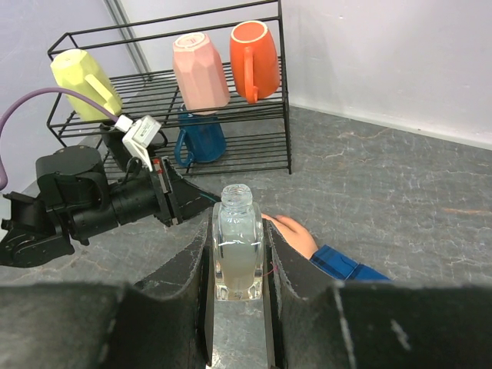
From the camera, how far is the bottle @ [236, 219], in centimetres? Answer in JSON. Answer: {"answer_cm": 12.0}
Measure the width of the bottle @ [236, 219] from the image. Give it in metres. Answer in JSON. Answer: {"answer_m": 0.020}
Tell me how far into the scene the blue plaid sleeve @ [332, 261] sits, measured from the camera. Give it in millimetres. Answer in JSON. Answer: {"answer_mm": 412}
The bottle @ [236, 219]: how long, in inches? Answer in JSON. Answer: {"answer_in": 1.9}
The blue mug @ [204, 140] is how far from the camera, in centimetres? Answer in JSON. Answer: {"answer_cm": 59.0}
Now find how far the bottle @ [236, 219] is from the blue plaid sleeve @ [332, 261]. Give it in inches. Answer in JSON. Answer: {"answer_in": 13.0}
